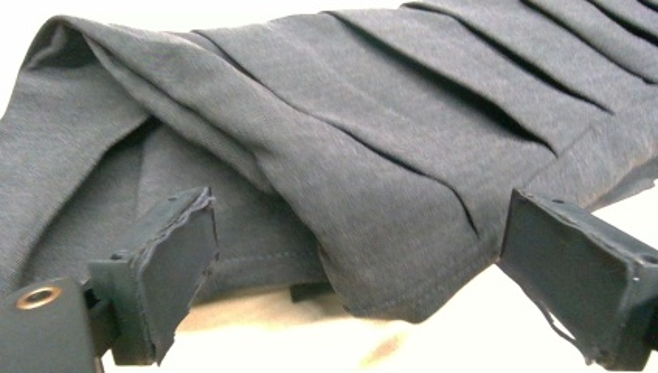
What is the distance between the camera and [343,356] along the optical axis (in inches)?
4.88

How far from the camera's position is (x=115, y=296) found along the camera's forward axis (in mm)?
60
